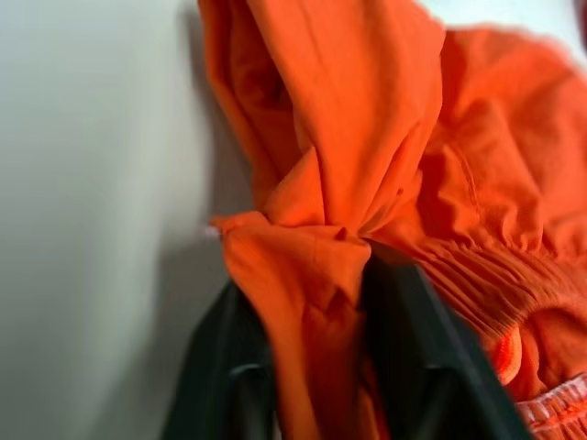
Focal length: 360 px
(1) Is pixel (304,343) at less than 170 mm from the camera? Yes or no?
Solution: Yes
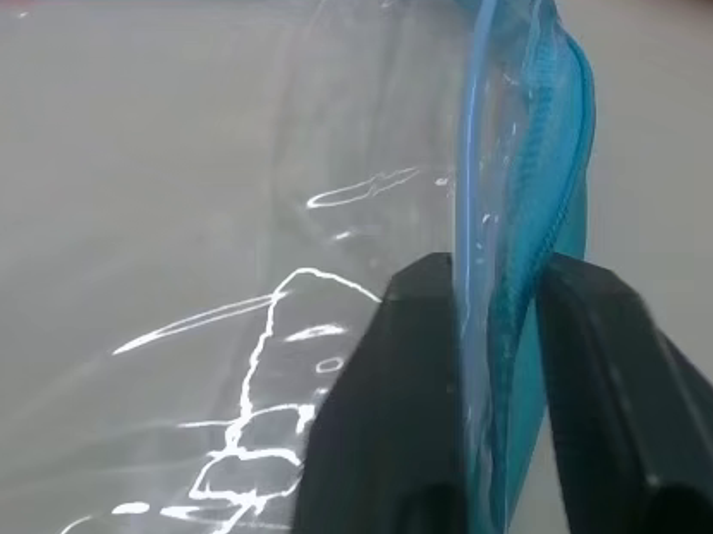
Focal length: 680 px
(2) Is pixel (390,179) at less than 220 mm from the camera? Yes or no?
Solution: Yes
